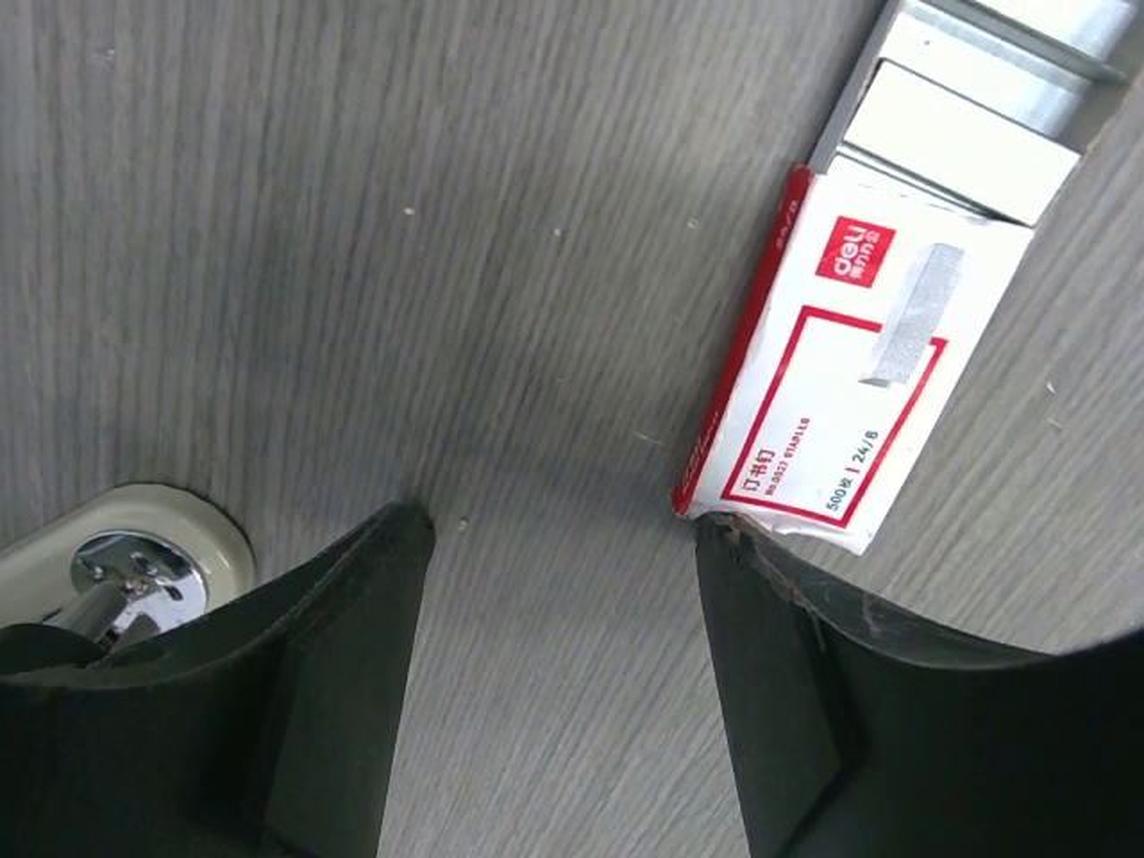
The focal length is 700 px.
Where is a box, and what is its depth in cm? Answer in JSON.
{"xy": [880, 285], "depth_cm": 11.5}
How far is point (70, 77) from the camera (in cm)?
11.1
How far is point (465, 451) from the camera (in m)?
0.144
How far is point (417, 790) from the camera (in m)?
0.196
